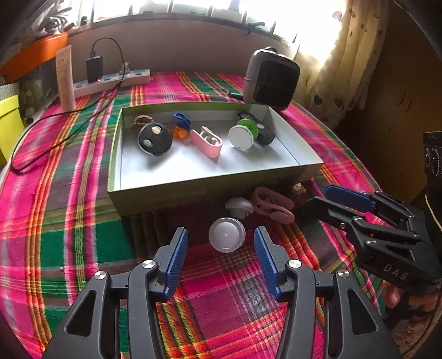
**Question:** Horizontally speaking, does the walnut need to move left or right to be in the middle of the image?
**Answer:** left

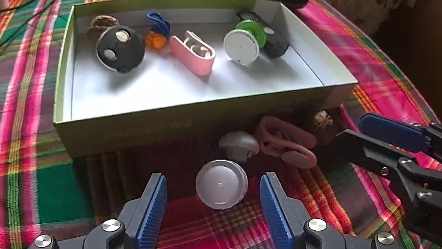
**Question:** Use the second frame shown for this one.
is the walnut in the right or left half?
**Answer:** right

